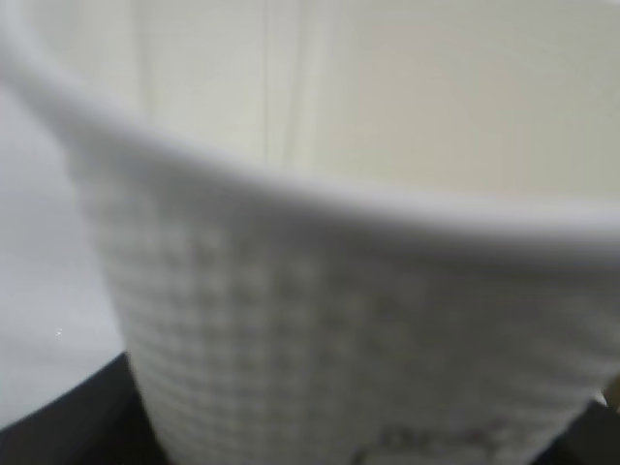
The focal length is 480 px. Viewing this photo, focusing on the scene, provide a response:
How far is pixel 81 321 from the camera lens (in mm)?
229

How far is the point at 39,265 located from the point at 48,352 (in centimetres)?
5.9

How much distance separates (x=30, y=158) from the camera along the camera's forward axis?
1.102ft

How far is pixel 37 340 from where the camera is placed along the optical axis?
0.215m

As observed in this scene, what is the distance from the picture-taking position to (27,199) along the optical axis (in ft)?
0.975

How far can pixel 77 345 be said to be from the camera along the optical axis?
0.217 meters

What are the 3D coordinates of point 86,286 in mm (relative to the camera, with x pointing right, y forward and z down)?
(-115, 247, 36)

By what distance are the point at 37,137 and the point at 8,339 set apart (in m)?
0.201

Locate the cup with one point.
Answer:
[368,320]

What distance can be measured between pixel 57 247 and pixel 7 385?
0.091 meters

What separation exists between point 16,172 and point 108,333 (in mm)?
158

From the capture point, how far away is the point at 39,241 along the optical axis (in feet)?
0.879

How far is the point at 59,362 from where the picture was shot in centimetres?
20.8

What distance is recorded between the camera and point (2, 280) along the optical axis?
0.239m

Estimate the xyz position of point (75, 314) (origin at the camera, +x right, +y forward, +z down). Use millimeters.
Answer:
(-113, 231, 47)
